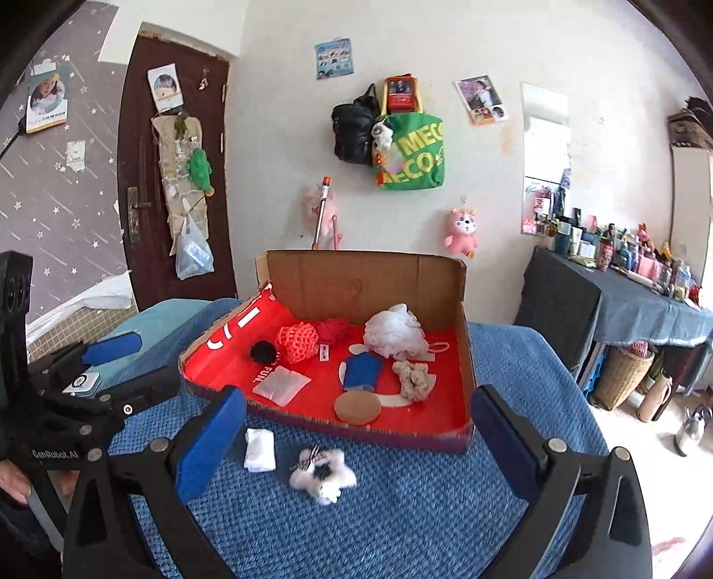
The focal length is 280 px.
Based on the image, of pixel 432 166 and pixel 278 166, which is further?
pixel 278 166

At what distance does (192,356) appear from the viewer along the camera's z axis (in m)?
0.321

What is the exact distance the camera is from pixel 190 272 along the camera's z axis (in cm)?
119.9

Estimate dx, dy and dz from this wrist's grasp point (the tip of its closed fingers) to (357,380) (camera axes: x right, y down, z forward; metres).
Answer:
(0.000, 0.054, 0.212)

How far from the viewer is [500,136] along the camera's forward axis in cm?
104.1

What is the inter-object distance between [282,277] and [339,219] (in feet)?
3.328

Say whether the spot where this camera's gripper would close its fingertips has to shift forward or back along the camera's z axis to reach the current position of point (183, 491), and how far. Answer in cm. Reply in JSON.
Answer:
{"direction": "back", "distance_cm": 7.7}

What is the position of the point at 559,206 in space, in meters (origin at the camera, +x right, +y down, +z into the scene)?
(1.094, -0.556, 1.096)

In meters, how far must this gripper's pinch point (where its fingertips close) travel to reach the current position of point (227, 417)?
0.064

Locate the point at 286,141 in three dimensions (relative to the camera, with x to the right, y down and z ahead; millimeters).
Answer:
(-399, -947, 1293)

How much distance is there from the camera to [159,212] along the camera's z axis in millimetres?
1021

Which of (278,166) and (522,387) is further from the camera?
(278,166)

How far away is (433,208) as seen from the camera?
1.288 metres

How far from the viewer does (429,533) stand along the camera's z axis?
0.550 feet

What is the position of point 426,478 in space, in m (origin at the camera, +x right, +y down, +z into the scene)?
(0.067, 0.164, 0.224)

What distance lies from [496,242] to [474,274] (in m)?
0.215

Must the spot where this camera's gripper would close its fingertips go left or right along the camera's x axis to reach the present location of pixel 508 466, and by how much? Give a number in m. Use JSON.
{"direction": "right", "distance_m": 0.048}

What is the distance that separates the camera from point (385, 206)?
1.341 meters

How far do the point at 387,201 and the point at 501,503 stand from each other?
1.364m

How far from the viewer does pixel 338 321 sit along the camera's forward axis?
1.488 feet

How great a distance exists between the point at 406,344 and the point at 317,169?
1.280 meters

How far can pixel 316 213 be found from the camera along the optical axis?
1.346m

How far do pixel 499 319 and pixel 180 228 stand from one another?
71.60 inches

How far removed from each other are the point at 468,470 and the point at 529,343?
0.308 metres

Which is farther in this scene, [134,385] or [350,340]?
[350,340]

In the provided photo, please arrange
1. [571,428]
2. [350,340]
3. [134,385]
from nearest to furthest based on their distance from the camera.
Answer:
[134,385], [571,428], [350,340]

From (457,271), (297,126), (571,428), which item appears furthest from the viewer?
(297,126)
